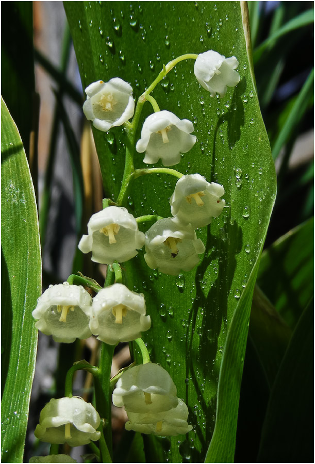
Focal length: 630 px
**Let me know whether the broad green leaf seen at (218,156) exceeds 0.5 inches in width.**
Yes

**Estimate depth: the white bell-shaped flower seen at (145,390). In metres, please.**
0.076 metres

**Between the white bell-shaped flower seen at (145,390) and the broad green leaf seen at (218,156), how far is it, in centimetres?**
3.4 centimetres

